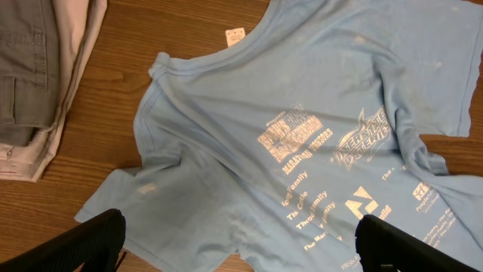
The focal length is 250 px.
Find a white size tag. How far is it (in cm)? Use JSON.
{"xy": [235, 34], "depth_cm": 33.4}
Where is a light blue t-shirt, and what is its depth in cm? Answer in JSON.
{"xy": [282, 120], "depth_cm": 34.4}
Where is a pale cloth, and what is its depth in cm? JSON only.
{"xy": [79, 16], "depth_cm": 28.0}
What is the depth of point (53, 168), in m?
0.317
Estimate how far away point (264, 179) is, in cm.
34.4
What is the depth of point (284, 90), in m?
0.343
